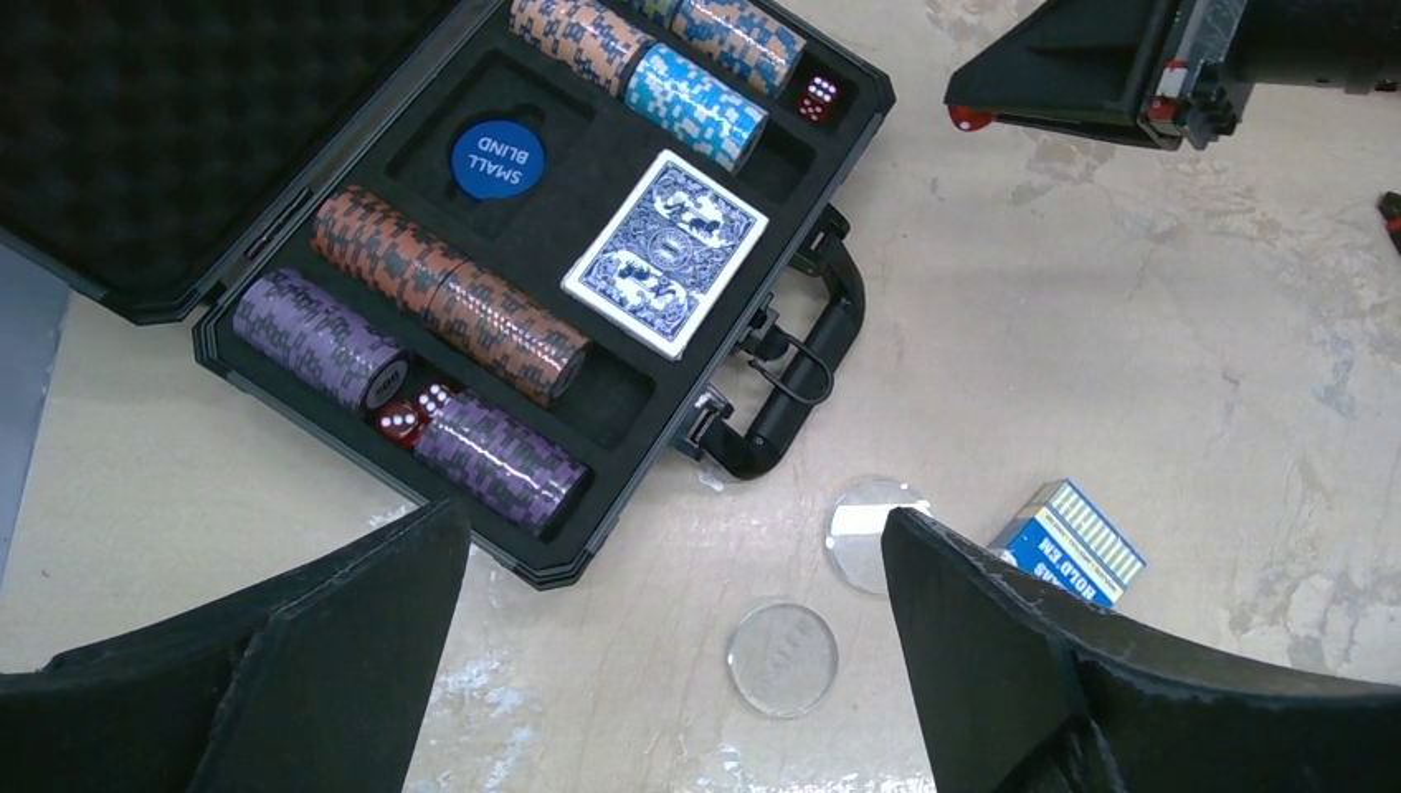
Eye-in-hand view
I'd like to know the width of the blue button. Report lengths in centimetres. 4.8 centimeters
The case located at (197,114) and the red die located at (820,94): distance? Report lengths in centimetres. 30.8 centimeters
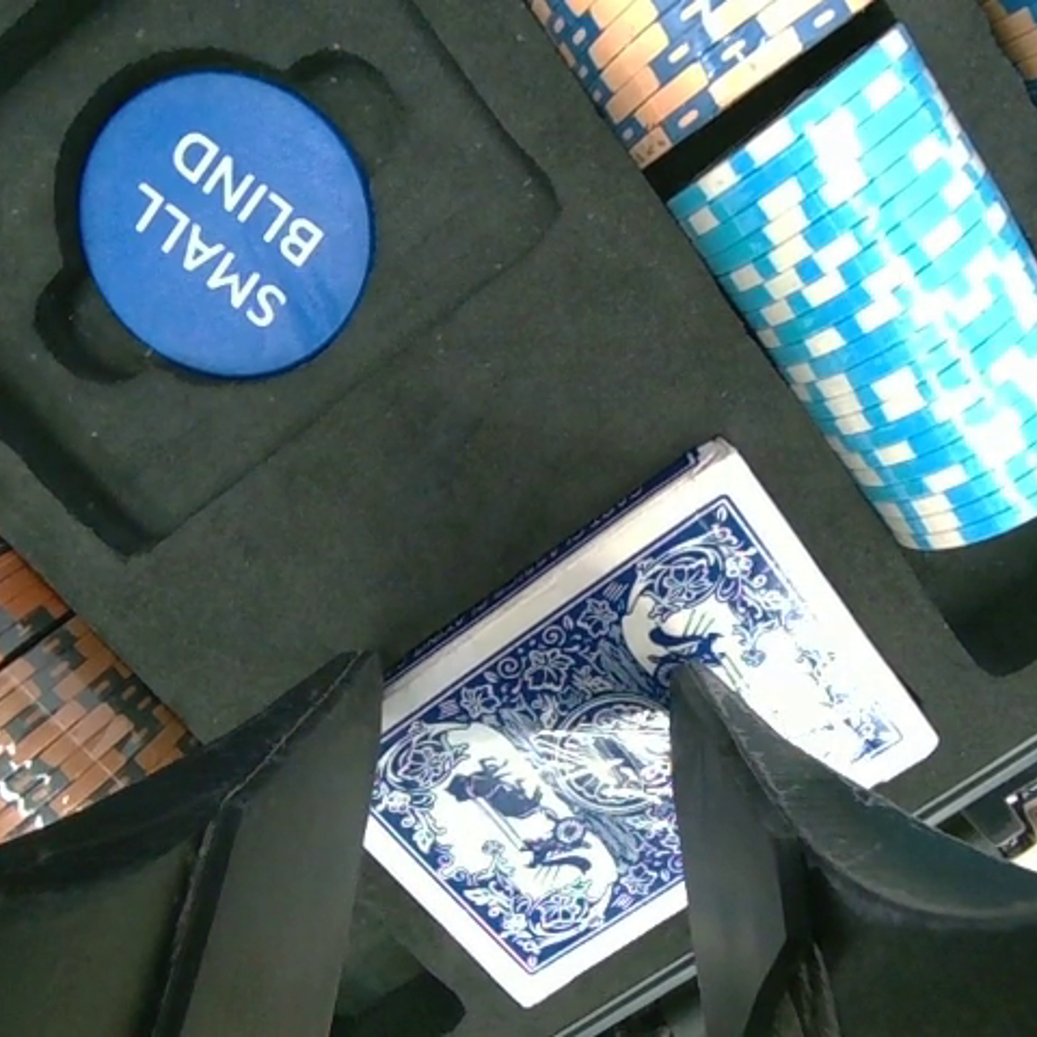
I'd like to know the width of the blue SMALL BLIND button. Report lengths in centimetres. 4.8 centimeters
The blue-backed card deck located at (523,837) and the blue SMALL BLIND button located at (225,221): distance? Report lengths in centimetres. 11.5 centimeters
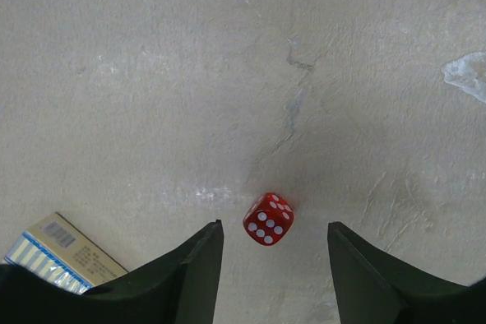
I'd like to know the width of the red die. Report lengths in centimetres. 2.2 centimeters
